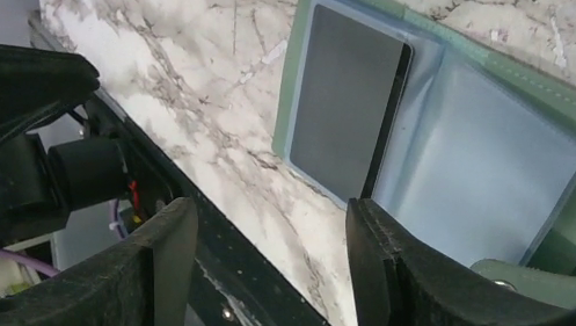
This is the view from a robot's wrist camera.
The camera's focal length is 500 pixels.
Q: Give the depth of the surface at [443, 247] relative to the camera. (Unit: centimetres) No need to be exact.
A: About 20cm
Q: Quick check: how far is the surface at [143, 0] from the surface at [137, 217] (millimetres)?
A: About 215mm
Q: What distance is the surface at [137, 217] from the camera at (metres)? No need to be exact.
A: About 0.50m
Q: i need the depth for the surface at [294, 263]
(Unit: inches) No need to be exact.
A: About 12in
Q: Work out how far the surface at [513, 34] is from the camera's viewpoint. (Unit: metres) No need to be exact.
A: About 0.17m
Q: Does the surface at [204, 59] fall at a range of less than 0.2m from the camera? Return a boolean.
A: False
